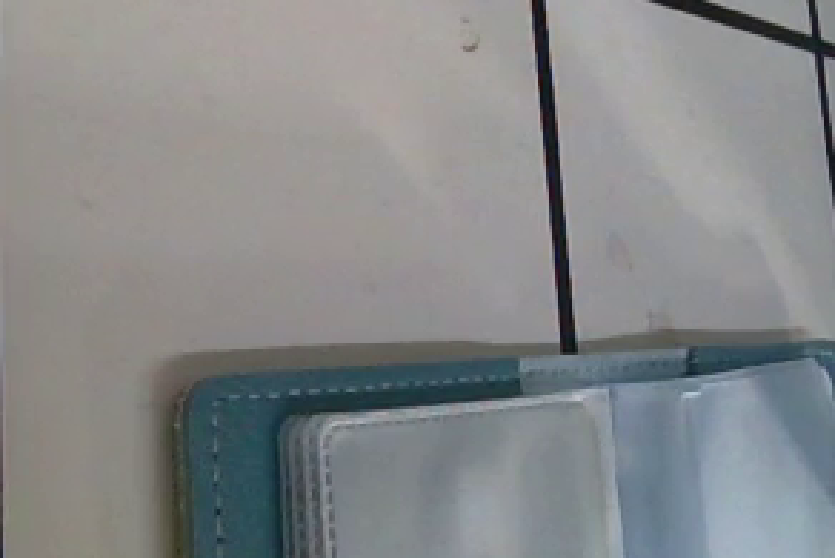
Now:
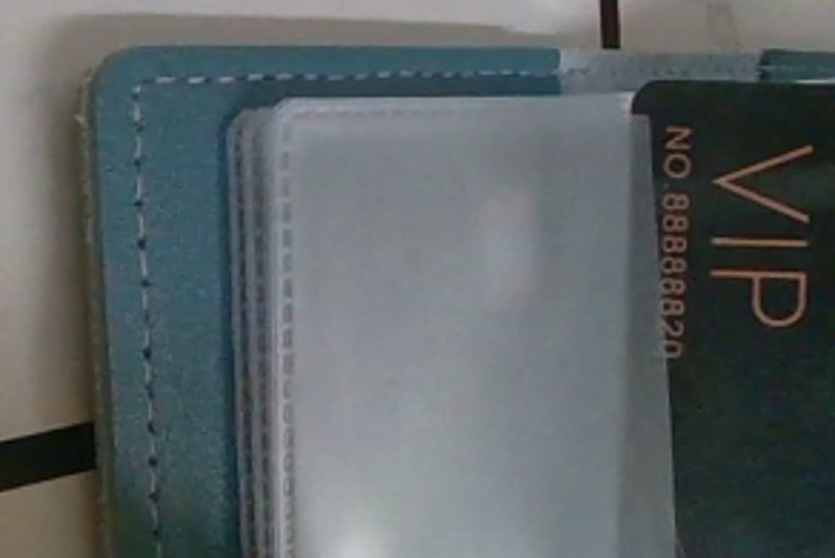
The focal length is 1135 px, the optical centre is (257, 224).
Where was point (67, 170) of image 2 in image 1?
[173, 453]
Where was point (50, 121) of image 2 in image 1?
[163, 420]
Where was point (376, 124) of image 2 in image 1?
[388, 421]
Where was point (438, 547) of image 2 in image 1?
out of view
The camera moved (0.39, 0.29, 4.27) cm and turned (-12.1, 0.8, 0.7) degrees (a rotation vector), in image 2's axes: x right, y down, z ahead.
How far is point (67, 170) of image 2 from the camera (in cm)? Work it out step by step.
Match in image 1: (173, 453)
Lens distortion: small
Corrected for the turn = (173, 453) rotated by (12.1, -0.8, -0.7) degrees = (160, 211)
Disparity in x = 160 - 67 = 93 px
Pixels from centre = 160 - 257 = -97 px
Depth = (focal length * move right - pixels from centre * move ahead) / disparity = (1135 * 0.39 - (-97) * 4.27) / 93 = (442.65 - (-414.19)) / 93 = 856.84 / 93 = 9.2 cm
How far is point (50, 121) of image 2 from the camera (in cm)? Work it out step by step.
Match in image 1: (163, 420)
Lens distortion: small
Corrected for the turn = (163, 420) rotated by (12.1, -0.8, -0.7) degrees = (149, 180)
Disparity in x = 149 - 50 = 99 px
Pixels from centre = 149 - 257 = -108 px
Depth = (focal length * move right - pixels from centre * move ahead) / disparity = (1135 * 0.39 - (-108) * 4.27) / 99 = (442.65 - (-461.16)) / 99 = 903.81 / 99 = 9.1 cm
